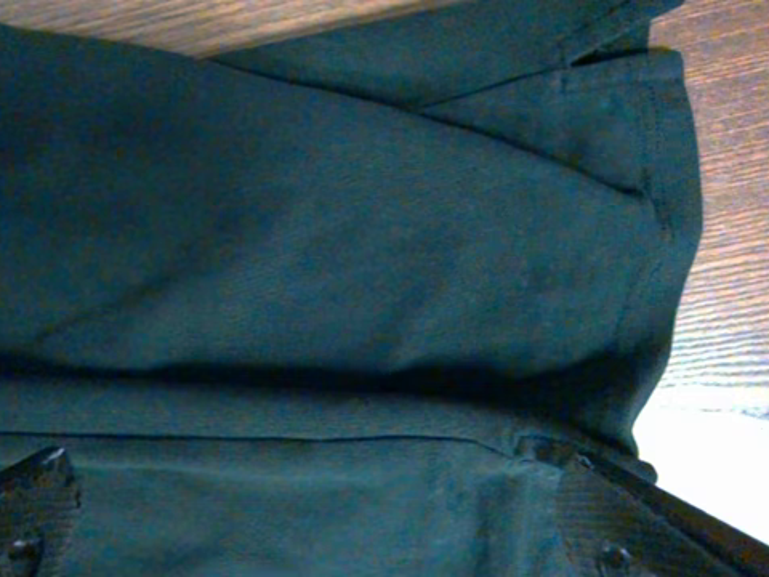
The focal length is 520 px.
1. Which way, and how far, should the hand shift sideways to be centered on the cloth at (x=284, y=271) (mm)? A rough figure will do. Write numbers in words.
left fourteen millimetres
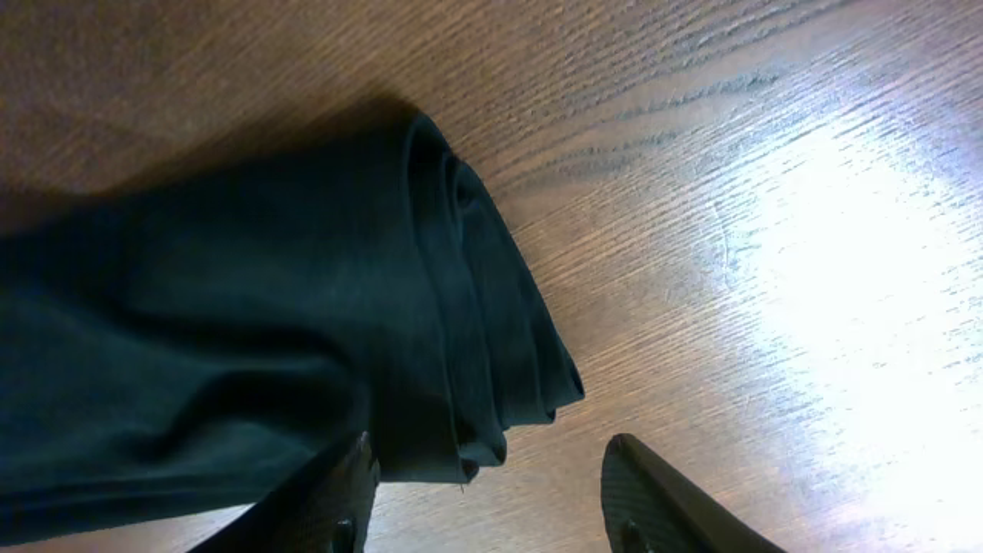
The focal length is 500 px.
2. Which way, and how far, should the hand shift sideways to be centered on the black fabric at (x=274, y=307) (mm)? A rough figure will do. Write numbers in words.
left seventy-seven millimetres
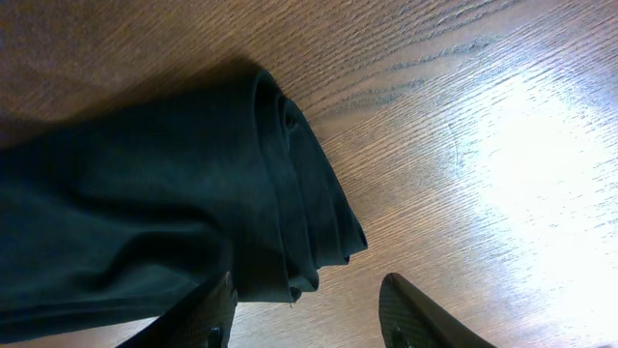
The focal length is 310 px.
3. Which way, and how far, should the hand shift sideways to be centered on the black fabric at (x=181, y=191) (mm)? A rough figure will do. Write numbers in words.
left seventy-one millimetres
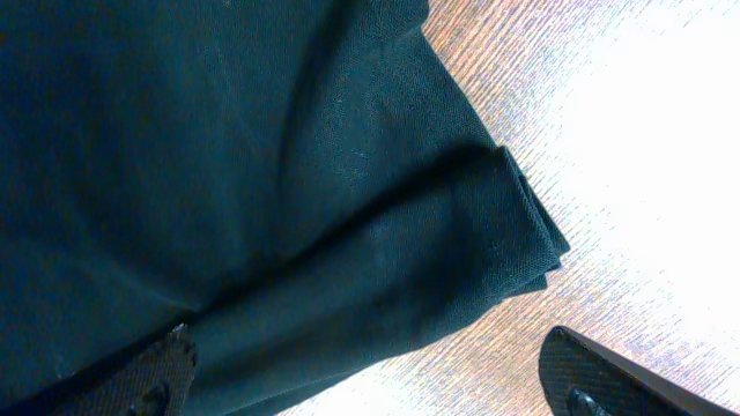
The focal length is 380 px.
4. Which way, and how far, should the hand shift sideways to be centered on the black fabric at (x=266, y=191) (mm)? A rough figure will do. Write numbers in words.
left forty-nine millimetres
